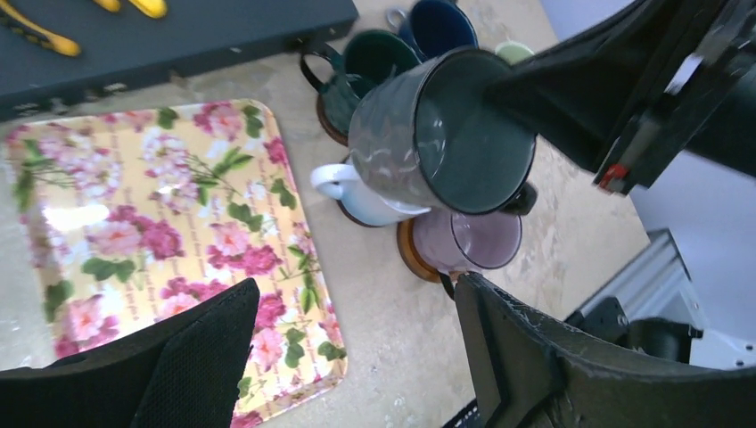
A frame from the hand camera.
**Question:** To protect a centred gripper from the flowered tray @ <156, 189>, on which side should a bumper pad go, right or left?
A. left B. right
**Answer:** A

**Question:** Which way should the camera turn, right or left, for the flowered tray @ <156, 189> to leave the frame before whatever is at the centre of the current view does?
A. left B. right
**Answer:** B

